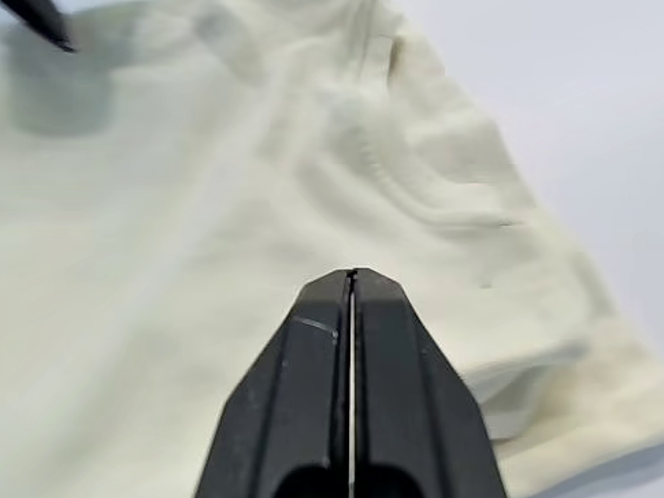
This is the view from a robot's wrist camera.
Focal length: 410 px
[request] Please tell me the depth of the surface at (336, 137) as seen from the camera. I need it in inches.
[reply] Around 8 inches.
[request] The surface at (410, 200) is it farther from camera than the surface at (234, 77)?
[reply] Nope
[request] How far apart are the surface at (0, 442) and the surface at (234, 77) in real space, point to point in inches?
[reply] Roughly 8 inches.
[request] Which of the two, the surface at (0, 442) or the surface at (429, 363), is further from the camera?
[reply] The surface at (0, 442) sits farther back.
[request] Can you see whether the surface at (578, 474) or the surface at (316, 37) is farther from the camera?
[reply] The surface at (316, 37).
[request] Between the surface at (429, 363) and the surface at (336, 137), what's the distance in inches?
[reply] Approximately 6 inches.
